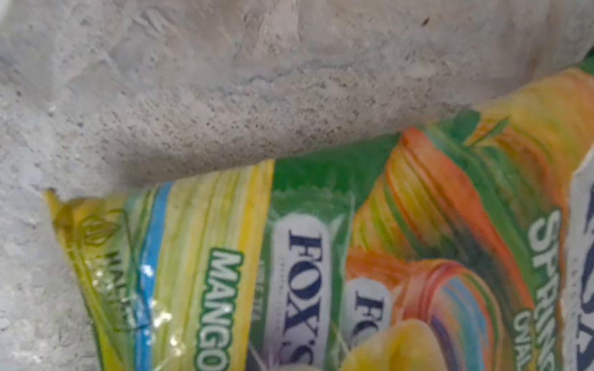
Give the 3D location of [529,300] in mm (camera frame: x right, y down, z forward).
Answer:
(50, 23, 101)

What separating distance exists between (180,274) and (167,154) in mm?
42

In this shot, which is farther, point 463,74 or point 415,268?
point 463,74

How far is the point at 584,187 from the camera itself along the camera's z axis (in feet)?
0.346

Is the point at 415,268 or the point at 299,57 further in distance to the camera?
the point at 299,57

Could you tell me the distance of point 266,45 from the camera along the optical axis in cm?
12.1

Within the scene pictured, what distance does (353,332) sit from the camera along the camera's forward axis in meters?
0.088

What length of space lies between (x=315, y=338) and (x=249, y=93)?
60 millimetres

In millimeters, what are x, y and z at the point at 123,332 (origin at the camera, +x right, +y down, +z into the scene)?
(-30, 24, 84)

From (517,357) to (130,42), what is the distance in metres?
0.110

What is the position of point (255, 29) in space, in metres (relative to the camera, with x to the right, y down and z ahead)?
(-0.010, -0.036, 0.120)

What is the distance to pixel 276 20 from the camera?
0.395 feet

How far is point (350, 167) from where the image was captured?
0.309 feet

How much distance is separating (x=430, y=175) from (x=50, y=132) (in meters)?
0.086

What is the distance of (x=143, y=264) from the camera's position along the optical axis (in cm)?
8.5

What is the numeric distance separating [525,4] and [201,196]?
0.106 m

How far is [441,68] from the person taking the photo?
13.0 cm

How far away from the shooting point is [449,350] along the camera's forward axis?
0.093 meters

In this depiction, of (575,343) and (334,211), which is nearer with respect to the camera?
(334,211)

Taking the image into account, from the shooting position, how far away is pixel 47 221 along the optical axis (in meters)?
0.114

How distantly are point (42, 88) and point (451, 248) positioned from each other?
9.6cm
